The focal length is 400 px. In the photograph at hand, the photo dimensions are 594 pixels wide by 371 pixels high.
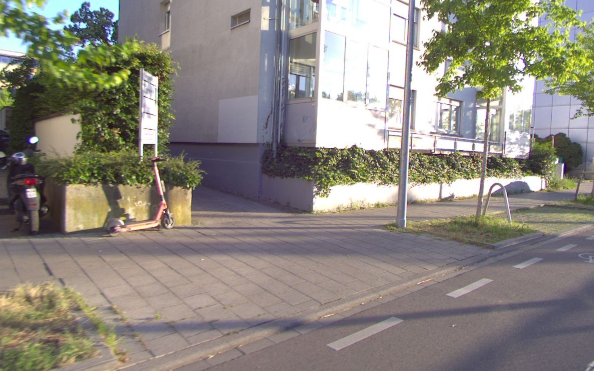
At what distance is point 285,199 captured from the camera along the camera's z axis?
1009 centimetres

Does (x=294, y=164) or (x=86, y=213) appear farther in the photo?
(x=294, y=164)

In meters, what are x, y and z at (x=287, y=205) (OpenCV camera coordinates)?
(-0.23, 0.46, 9.87)

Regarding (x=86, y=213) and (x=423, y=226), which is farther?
(x=423, y=226)

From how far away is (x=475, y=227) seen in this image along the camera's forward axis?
8140 mm

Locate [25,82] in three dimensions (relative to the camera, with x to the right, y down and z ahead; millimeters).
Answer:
(-8511, -3104, 12067)

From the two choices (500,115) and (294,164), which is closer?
(294,164)

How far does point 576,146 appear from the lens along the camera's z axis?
34.2 m

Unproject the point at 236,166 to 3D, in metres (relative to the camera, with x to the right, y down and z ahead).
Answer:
(-1.75, -0.53, 11.42)

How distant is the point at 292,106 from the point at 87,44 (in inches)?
336

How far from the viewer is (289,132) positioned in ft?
36.1

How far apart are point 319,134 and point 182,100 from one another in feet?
20.0

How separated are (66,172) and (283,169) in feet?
17.4

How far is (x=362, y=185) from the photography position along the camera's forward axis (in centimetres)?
1052

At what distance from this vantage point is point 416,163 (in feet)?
41.7

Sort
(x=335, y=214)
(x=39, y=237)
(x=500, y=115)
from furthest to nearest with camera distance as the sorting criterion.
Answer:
1. (x=500, y=115)
2. (x=335, y=214)
3. (x=39, y=237)

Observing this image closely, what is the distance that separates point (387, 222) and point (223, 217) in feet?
10.9

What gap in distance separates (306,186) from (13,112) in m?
9.78

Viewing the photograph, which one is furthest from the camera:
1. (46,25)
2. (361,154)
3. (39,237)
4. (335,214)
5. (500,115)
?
(500,115)

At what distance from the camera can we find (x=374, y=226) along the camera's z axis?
25.9 ft

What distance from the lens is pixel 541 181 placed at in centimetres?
1923

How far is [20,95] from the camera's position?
12.2m

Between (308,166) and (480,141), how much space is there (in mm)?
9284
